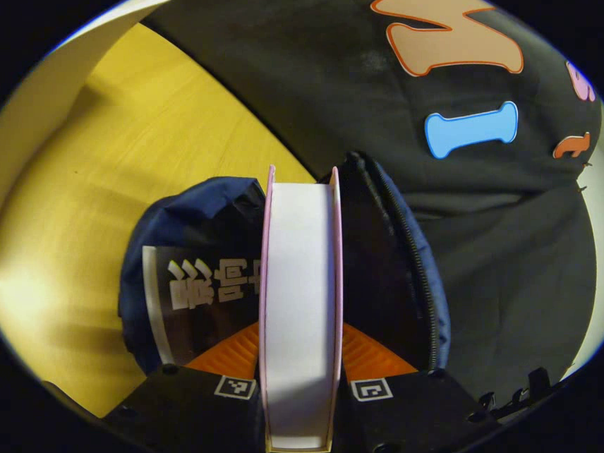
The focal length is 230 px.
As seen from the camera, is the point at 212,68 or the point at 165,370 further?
the point at 212,68

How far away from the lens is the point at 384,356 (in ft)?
0.290

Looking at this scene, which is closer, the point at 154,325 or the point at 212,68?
the point at 154,325

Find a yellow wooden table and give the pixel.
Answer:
[135, 133]

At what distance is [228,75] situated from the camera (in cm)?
32.7

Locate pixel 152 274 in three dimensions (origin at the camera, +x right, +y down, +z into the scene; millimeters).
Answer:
(-123, 44, 153)

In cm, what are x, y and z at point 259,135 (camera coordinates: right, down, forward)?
(-9.3, -22.6, 44.9)

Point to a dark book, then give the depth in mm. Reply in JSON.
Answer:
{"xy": [197, 309], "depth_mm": 182}

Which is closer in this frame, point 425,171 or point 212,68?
point 212,68

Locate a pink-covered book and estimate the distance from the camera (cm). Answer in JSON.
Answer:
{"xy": [300, 274], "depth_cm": 11.1}

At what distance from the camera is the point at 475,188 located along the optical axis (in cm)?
43.0

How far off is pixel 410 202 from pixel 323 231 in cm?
46.1

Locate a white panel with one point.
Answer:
(57, 83)

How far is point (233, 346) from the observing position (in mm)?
100

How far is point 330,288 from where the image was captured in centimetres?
10.9

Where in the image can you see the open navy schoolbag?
[184, 210]

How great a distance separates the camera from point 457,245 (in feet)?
1.851

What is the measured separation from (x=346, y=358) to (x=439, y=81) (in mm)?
472

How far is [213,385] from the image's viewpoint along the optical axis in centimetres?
6.0

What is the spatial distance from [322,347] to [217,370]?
0.171ft

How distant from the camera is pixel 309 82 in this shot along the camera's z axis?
0.336m

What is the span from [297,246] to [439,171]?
463mm
